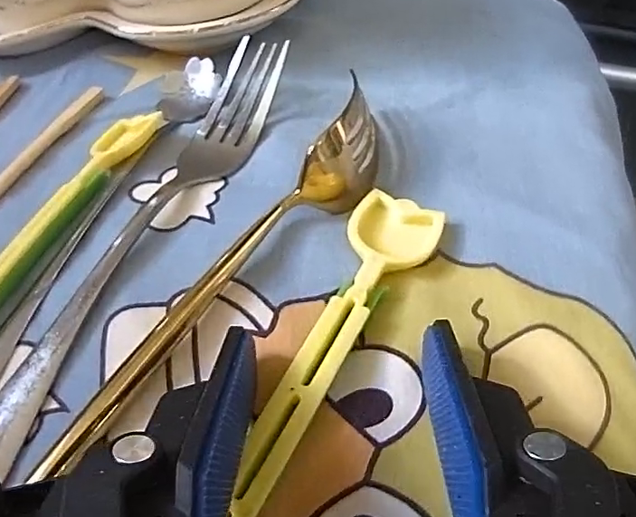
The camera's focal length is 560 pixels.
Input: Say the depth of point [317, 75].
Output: 21.1 centimetres.
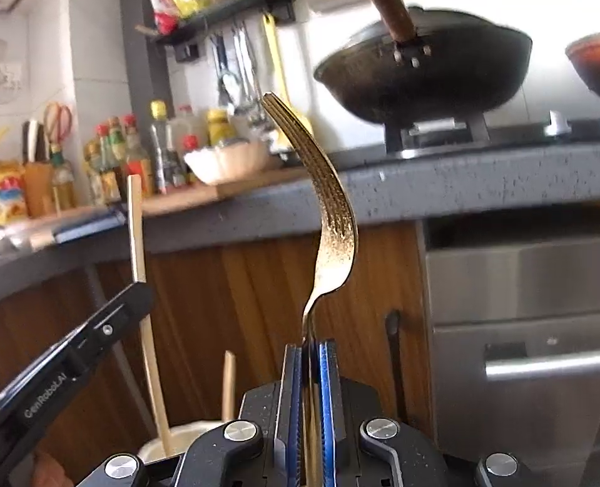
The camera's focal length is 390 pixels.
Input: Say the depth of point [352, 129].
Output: 90.0 centimetres.
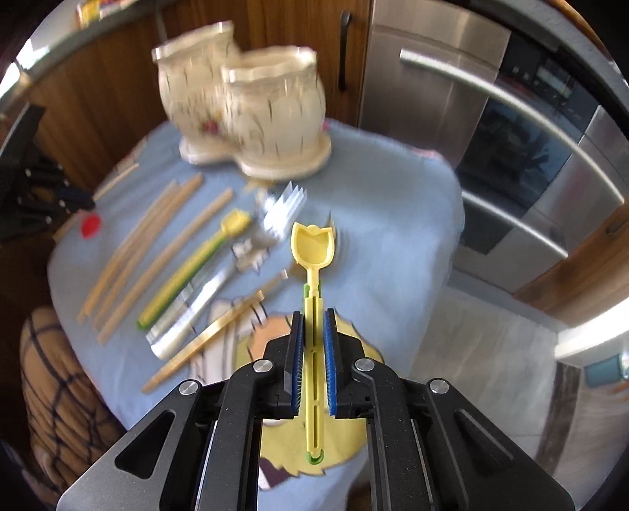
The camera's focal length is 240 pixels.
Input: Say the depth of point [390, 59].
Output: 26.4 centimetres.
